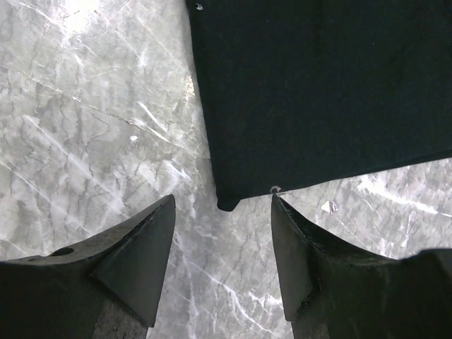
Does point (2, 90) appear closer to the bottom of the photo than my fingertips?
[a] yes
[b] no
[b] no
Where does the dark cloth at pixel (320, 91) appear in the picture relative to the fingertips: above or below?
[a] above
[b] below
[a] above
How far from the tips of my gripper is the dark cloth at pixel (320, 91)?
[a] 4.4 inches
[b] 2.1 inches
[a] 4.4 inches
